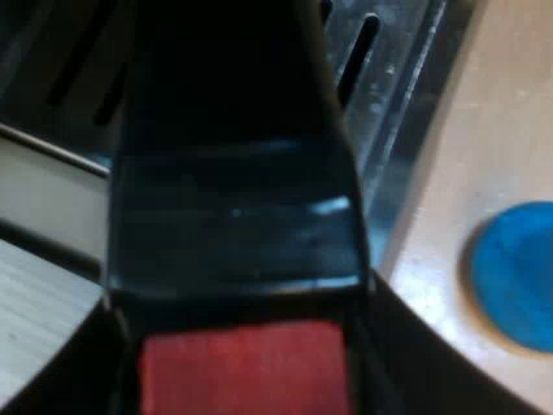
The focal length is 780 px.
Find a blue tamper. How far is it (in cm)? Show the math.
Location: (545, 274)
Opposite edges: (538, 201), (538, 352)
Apparent size = 352 - 201 = 151 px
True size ~ 5.2 cm
Distance = focal length * true size / apparent size = 780 * 5.2 / 151 = 26.9 cm
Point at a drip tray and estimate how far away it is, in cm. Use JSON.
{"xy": [392, 91], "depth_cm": 24.5}
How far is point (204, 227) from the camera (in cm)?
8.0
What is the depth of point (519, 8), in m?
0.317
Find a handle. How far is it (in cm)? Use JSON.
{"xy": [223, 143], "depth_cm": 8.3}
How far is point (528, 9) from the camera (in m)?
0.317
